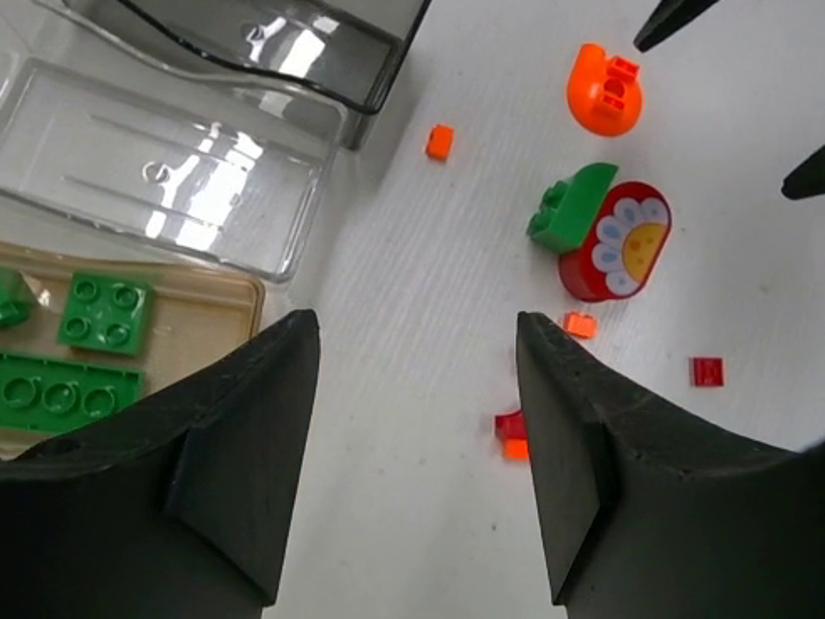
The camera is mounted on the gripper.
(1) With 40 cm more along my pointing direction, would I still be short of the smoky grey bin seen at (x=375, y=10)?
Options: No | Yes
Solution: No
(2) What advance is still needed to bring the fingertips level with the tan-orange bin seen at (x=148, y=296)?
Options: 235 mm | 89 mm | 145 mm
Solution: 89 mm
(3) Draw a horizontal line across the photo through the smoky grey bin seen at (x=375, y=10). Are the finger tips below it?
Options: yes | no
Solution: yes
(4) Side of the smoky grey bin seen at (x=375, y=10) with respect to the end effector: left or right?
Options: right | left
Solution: left
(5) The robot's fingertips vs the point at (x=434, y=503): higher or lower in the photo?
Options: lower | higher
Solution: higher
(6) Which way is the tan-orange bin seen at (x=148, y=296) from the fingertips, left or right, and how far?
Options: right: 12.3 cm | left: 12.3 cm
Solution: left: 12.3 cm
